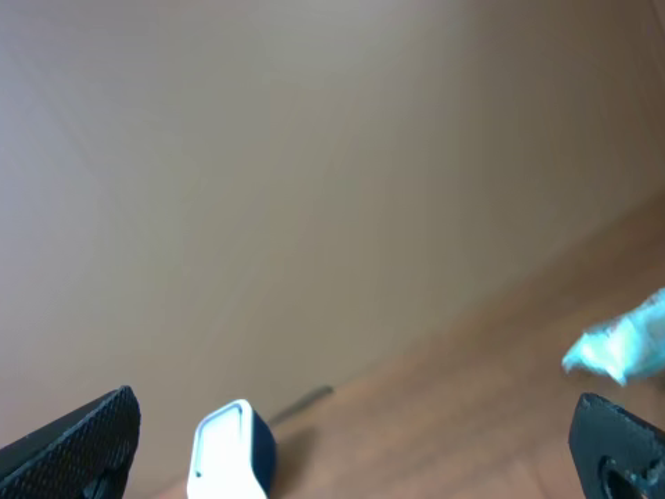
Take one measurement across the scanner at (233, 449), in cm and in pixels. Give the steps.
True span: about 10.4 cm
Edges: (193, 449), (275, 449)
Span in the image = 275 - 193 = 82 px
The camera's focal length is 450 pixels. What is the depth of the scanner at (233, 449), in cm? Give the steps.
Depth = focal length * true span / span in the image = 450 * 10.4 / 82 = 57.1 cm
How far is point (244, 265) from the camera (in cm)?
63.1
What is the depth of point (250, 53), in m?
0.57
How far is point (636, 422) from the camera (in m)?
0.08
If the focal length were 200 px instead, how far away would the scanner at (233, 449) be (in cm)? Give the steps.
Depth = focal length * true span / span in the image = 200 * 10.4 / 82 = 25.4 cm
